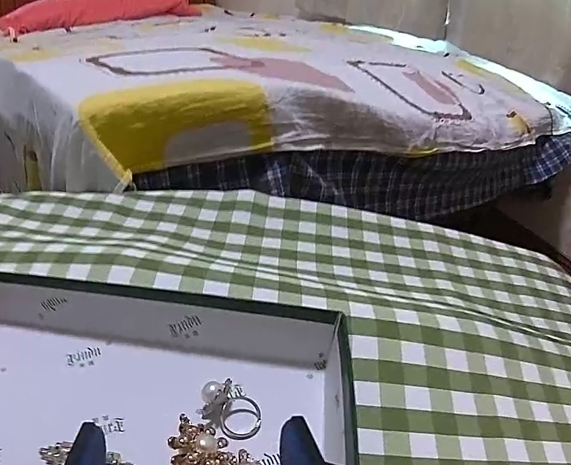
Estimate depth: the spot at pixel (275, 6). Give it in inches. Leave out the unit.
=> 87.5
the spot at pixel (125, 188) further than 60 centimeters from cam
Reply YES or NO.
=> NO.
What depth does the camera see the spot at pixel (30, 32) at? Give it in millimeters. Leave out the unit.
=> 1540
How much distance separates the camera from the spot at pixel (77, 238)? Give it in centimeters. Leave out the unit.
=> 32.4
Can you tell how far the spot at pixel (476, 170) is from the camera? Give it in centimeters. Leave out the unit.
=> 90.1
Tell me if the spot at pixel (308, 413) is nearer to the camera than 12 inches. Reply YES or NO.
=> YES.
